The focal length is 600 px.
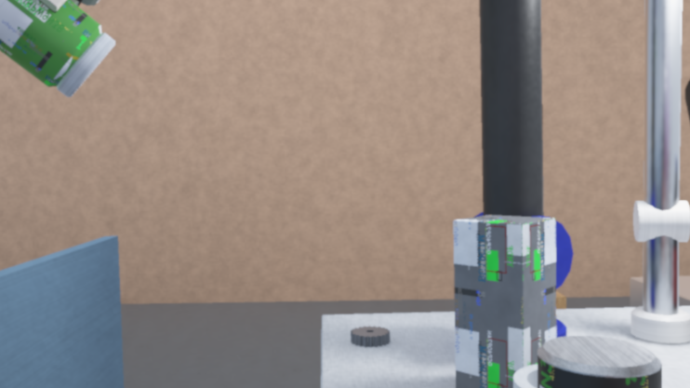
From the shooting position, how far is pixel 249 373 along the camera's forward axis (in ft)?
8.097

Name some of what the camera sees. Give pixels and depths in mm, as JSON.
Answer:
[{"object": "box", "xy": [501, 301], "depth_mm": 574}, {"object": "gear", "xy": [370, 336], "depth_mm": 772}, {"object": "jar", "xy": [27, 21], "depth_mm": 489}]

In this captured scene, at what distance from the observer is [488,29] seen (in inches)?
28.26

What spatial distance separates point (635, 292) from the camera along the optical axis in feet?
6.729

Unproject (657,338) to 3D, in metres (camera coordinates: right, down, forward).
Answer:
(0.392, 0.181, 0.765)

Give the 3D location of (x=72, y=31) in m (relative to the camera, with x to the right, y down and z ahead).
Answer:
(-0.235, -0.140, 0.506)

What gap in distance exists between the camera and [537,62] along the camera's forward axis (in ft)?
2.335

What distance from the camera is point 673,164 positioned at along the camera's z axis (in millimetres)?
760

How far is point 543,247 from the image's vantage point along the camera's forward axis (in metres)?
0.588

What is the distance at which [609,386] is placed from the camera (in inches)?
14.27

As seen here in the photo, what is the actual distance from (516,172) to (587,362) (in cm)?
36.3

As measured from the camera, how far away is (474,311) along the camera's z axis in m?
0.595
